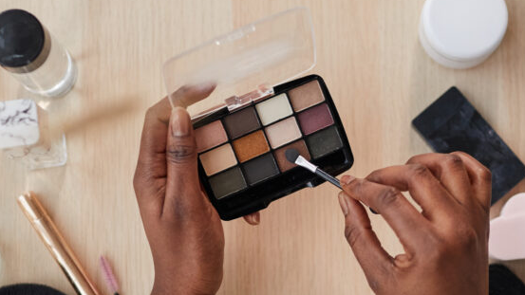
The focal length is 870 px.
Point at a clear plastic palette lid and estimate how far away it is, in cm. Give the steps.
Location: (242, 63)
Edge pixels: (170, 94), (312, 33)
Span in pixels = sqrt((312 - 170)^2 + (94 - 33)^2) = 155 px
True span ≈ 10.1 cm
Distance = focal length * true span / span in pixels = 870 * 10.1 / 155 = 56.7 cm
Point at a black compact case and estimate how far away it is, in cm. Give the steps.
Location: (285, 174)
Edge pixels: (213, 204), (339, 117)
Span in pixels = sqrt((339 - 213)^2 + (204 - 117)^2) = 153 px
True span ≈ 10.2 cm
Distance = focal length * true span / span in pixels = 870 * 10.2 / 153 = 58.0 cm
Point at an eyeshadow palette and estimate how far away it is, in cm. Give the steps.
Location: (266, 143)
Edge pixels: (201, 182), (337, 112)
Span in pixels = sqrt((337 - 201)^2 + (182 - 112)^2) = 153 px
True span ≈ 10.2 cm
Distance = focal length * true span / span in pixels = 870 * 10.2 / 153 = 58.0 cm
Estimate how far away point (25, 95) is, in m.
0.61
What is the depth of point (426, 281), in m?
0.50
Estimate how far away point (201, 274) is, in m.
0.57
